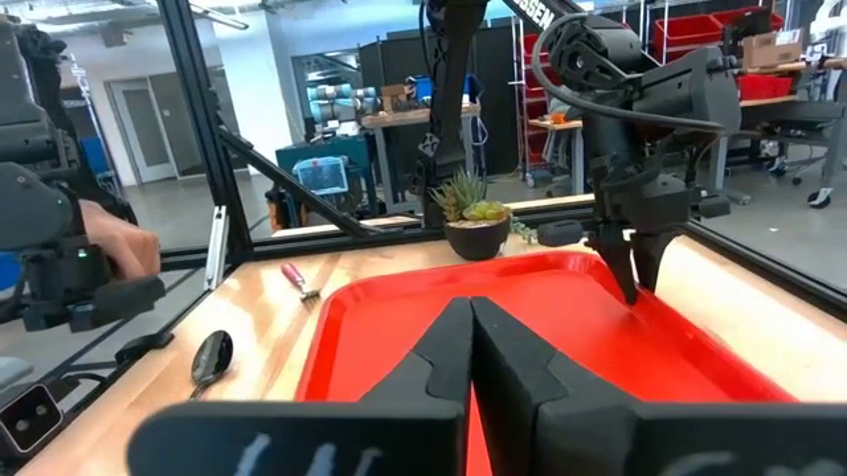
- camera depth of the spoon: 42.7 cm.
- the spoon L/R of the fingertips: Left.
- vertical TCP jog to the spoon in wrist frame: Down: 20.4 cm.
